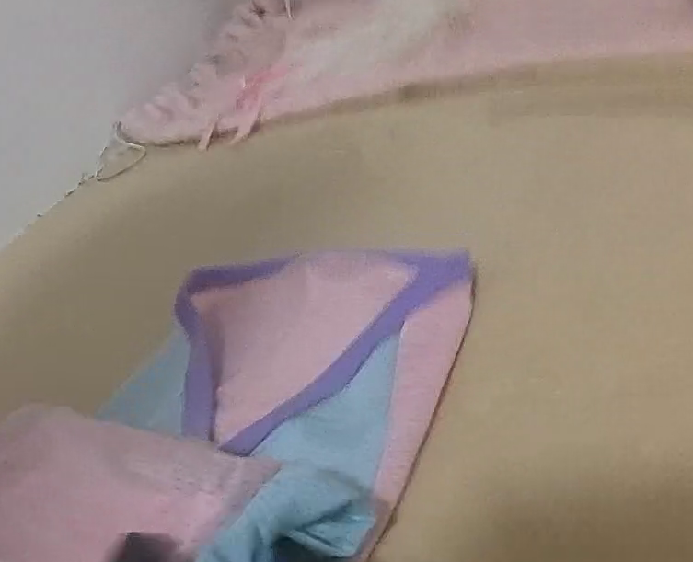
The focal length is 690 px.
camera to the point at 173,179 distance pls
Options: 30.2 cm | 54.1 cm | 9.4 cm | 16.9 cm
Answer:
54.1 cm
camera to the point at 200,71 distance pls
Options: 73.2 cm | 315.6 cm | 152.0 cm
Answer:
73.2 cm
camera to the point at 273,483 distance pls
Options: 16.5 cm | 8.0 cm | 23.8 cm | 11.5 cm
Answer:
16.5 cm
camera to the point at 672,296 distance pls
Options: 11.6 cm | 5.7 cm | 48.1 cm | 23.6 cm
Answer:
23.6 cm
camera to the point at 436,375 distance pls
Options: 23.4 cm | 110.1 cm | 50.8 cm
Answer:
23.4 cm
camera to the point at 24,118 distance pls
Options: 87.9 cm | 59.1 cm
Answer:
59.1 cm
